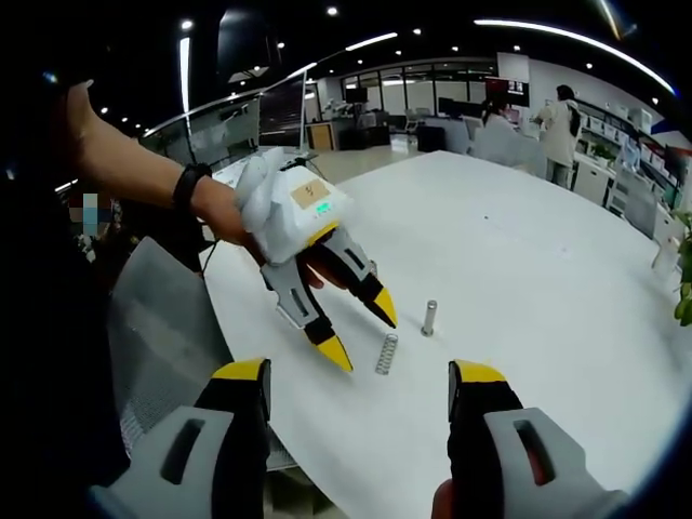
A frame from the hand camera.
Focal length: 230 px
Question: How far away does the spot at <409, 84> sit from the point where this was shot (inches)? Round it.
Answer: 177

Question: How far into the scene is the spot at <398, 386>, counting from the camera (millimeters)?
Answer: 232

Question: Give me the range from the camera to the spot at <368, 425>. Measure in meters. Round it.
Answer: 0.20

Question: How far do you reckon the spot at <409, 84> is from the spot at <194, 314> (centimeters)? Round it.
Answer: 655

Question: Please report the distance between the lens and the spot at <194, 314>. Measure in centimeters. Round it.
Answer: 34

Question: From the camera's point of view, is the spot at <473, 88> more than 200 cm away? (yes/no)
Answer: yes

